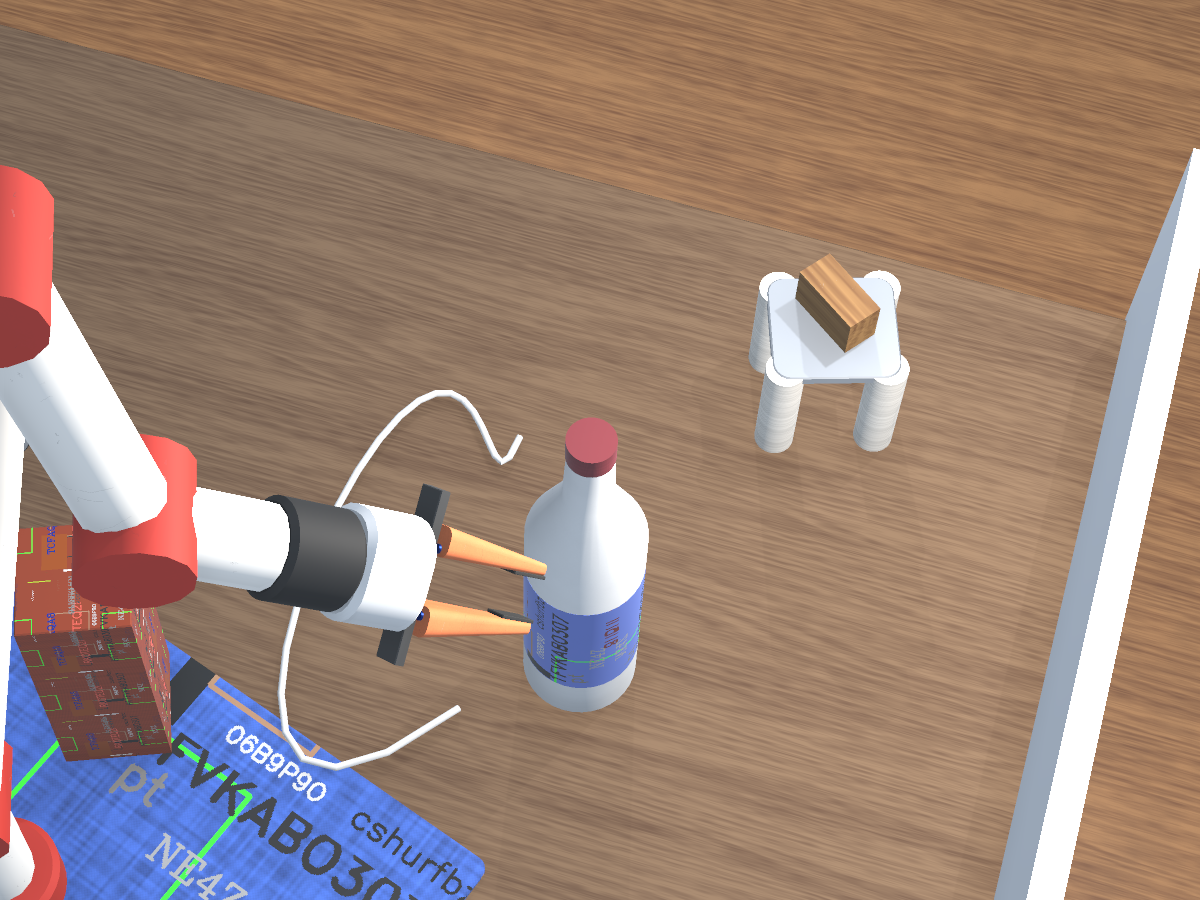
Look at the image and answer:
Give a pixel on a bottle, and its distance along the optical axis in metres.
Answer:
(585, 577), 1.480 metres

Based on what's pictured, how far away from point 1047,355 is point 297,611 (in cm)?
57.3

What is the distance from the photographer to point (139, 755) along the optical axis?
1.619 m

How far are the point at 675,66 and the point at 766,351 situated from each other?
125.8 centimetres

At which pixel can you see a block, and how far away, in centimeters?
(837,303), 166.3 centimeters

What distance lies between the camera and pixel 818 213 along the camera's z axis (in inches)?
112.31

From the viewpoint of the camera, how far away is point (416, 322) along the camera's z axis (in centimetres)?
179.4

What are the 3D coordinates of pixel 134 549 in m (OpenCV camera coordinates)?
(-0.204, 0.044, 1.084)

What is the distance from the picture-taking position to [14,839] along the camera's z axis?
1.486 metres

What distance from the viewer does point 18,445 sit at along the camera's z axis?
1071mm

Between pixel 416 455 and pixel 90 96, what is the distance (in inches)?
15.91

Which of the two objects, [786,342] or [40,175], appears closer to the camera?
[786,342]

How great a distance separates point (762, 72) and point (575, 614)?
1551mm

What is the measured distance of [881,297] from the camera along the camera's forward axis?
1705mm

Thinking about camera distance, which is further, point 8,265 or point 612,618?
point 612,618

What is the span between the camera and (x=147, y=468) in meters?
1.080

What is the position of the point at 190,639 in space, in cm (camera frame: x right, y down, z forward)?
(-27.6, 12.8, 166.5)

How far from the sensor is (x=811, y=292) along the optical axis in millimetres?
1676

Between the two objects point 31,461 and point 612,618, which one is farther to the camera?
point 31,461
